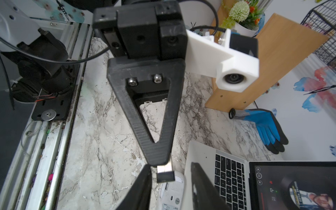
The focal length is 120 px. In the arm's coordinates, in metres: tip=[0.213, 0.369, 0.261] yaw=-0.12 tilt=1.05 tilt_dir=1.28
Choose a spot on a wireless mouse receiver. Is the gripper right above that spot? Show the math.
Wireless mouse receiver: pixel (164, 173)
Spot straight below the gripper: (169, 171)
Gap right in the image ≈ -0.007 m
Gap up in the image ≈ -0.003 m
Image right, in the arm's axes = (cos(yaw), sin(yaw)) = (cos(-0.12), sin(-0.12)) = (0.993, -0.120)
Image up, in the arm's axes = (-sin(yaw), cos(yaw)) = (0.120, 0.993)
Move = gap right × image right + gap up × image up = -0.007 × (0.993, -0.120) + (-0.003) × (0.120, 0.993) = (-0.007, -0.002) m
New position = tip + move = (0.213, 0.369) + (-0.007, -0.002) = (0.206, 0.367) m
Length of the move = √((-0.007)² + (-0.002)²) = 0.007 m
Lined up (within 0.02 m)? 0.007 < 0.02, so yes
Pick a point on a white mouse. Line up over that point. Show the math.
White mouse: pixel (172, 196)
Spot straight below the gripper: (169, 171)
Gap right in the image ≈ 0.072 m
Gap up in the image ≈ -0.032 m
Image right, in the arm's axes = (cos(yaw), sin(yaw)) = (cos(-0.12), sin(-0.12)) = (0.993, -0.120)
Image up, in the arm's axes = (-sin(yaw), cos(yaw)) = (0.120, 0.993)
Move = gap right × image right + gap up × image up = 0.072 × (0.993, -0.120) + (-0.032) × (0.120, 0.993) = (0.068, -0.040) m
New position = tip + move = (0.213, 0.369) + (0.068, -0.040) = (0.281, 0.329) m
Length of the move = √(0.068² + (-0.040)²) = 0.079 m
Lined up to begin with (within 0.02 m)? 0.079 ≥ 0.02, so no
